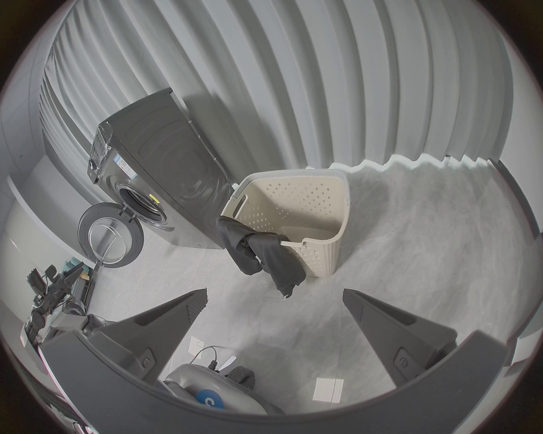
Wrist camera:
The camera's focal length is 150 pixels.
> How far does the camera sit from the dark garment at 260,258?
43.0cm
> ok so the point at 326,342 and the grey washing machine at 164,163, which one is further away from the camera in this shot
the grey washing machine at 164,163
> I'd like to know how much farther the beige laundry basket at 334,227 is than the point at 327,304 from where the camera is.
12.2cm
